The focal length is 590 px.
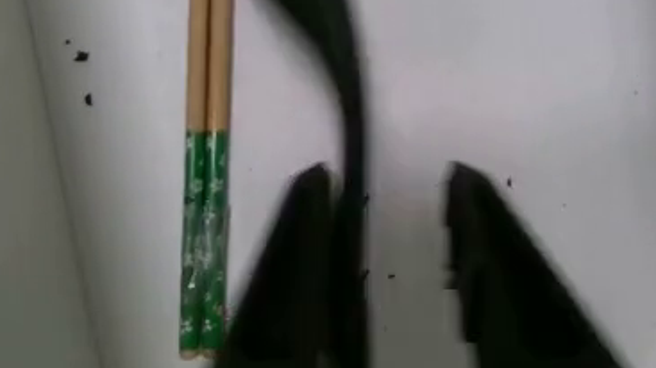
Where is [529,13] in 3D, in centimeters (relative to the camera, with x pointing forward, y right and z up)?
(18.8, 6.6, 5.5)

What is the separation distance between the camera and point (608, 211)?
0.19m

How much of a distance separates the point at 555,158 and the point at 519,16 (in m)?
0.05

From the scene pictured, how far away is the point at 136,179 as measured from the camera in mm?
187

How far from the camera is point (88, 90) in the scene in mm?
186

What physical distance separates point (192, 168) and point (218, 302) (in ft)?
0.14

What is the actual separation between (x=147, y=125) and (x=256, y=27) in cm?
4.6

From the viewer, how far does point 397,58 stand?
187 mm

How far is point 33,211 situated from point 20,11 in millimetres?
62

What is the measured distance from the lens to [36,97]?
18.1cm

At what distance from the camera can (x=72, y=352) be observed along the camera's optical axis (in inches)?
6.85

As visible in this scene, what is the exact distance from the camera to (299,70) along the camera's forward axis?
18.6 cm

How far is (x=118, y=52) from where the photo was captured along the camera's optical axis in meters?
0.18

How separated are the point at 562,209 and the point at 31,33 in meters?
0.18

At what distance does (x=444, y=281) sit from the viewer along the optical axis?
0.622ft

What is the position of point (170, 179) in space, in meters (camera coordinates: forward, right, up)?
(0.187, -0.050, 0.001)

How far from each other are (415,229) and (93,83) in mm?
112

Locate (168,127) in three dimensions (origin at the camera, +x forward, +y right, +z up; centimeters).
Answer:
(18.6, -5.0, 1.8)
